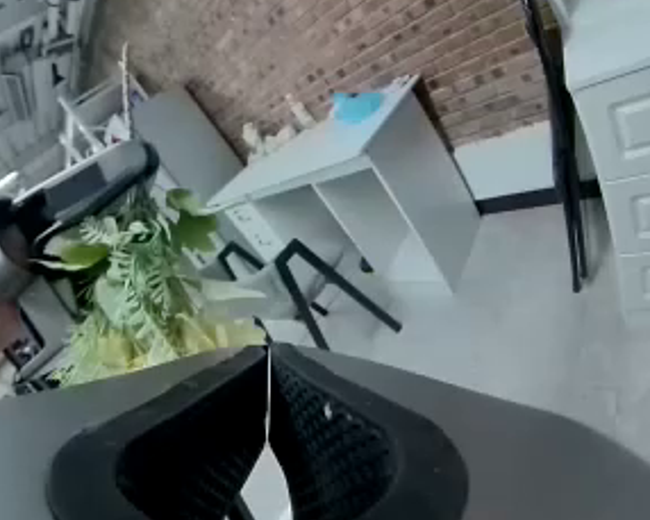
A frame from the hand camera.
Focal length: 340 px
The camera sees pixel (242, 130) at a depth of 2.1 metres.
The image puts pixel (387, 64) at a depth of 1.3 metres.
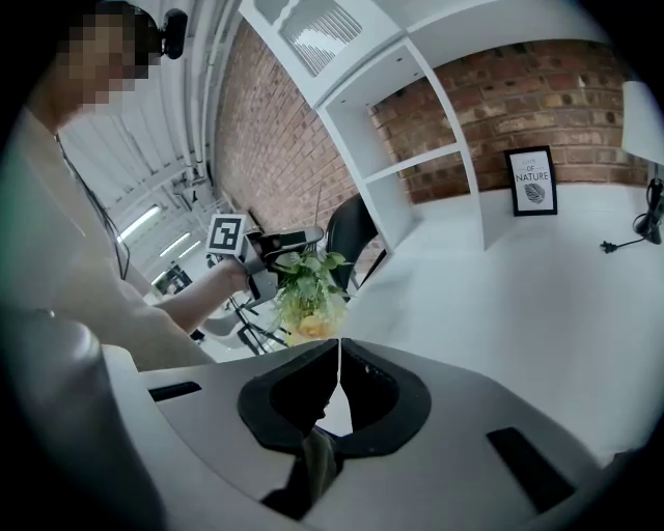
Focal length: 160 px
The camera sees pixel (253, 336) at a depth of 0.9 metres.
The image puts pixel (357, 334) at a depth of 0.3 metres.
